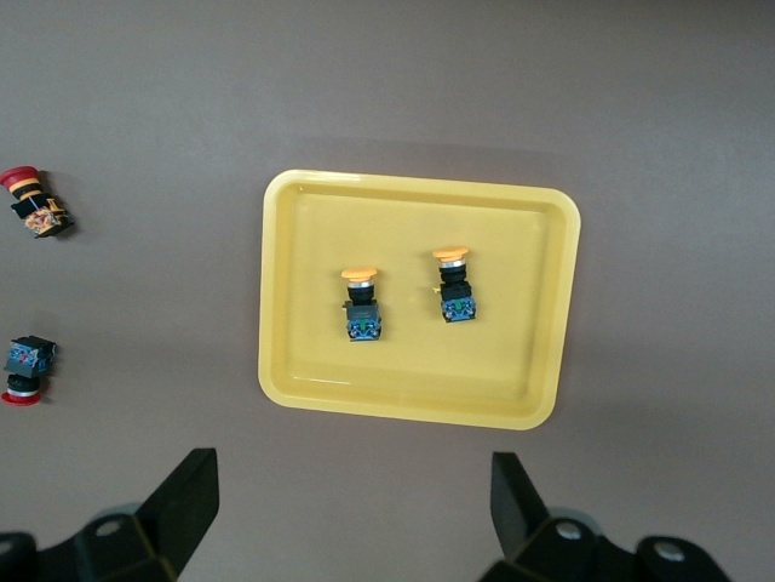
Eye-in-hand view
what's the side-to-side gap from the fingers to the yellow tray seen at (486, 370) 4.9 inches right
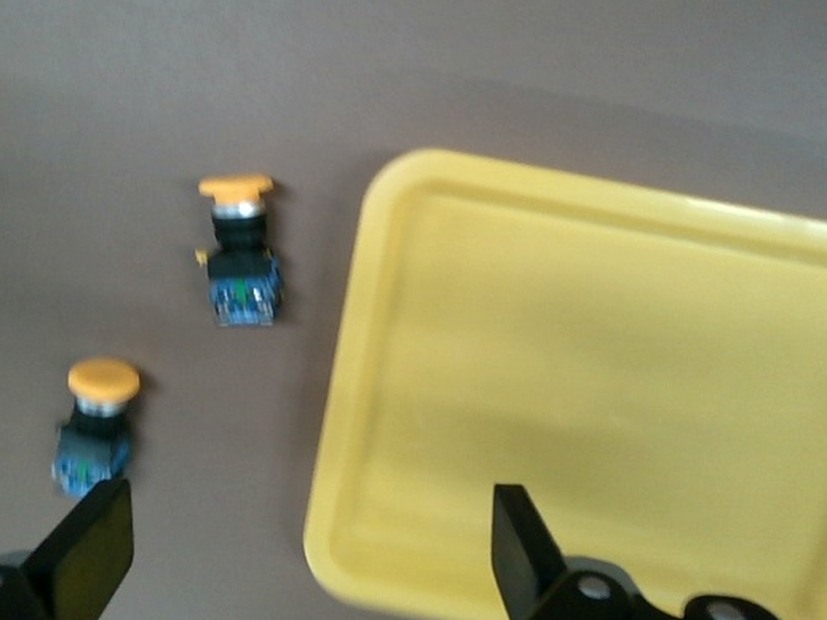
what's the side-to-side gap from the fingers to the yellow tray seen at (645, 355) 6.9 inches right
